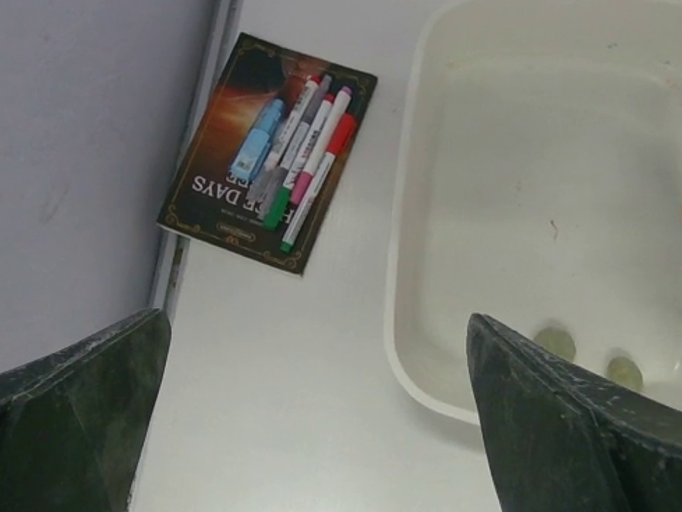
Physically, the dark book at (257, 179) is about 20.7 cm in length.
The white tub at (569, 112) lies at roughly 50.9 cm from the camera.
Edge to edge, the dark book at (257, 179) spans 14.8 cm.
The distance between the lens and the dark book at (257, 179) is 51.7 cm.
